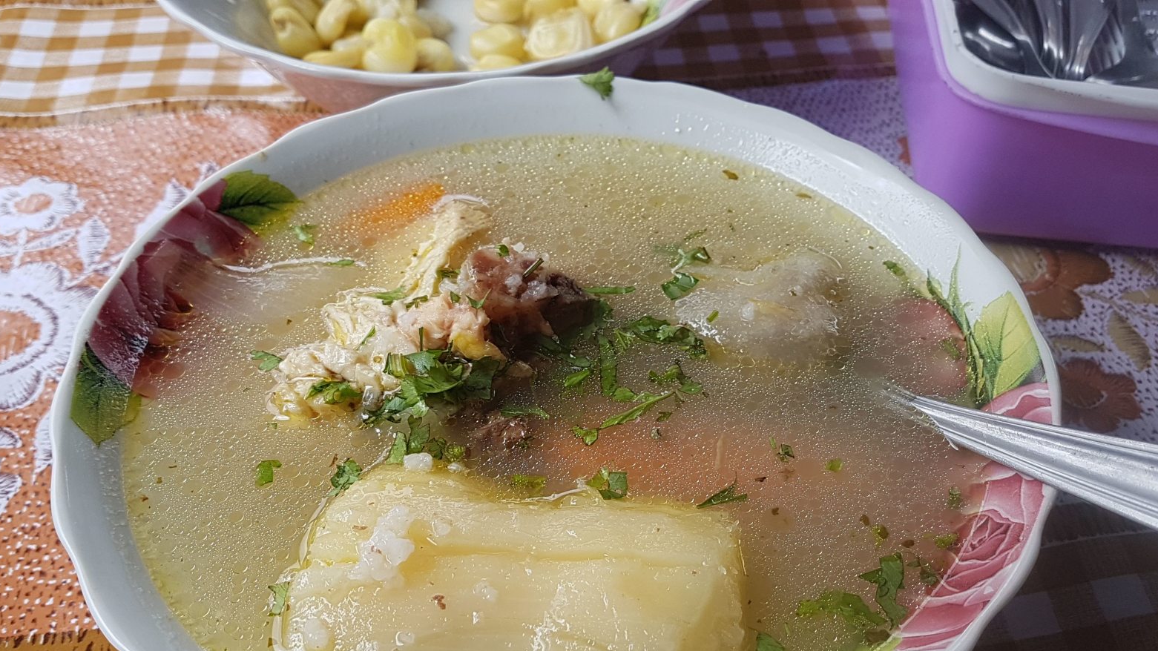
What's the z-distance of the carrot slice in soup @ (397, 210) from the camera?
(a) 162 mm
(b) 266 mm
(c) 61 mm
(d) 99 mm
(b) 266 mm
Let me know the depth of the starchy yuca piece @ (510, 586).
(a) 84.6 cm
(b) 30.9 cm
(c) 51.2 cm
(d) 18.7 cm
(d) 18.7 cm
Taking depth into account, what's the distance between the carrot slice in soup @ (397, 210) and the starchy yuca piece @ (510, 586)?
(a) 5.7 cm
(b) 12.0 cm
(b) 12.0 cm
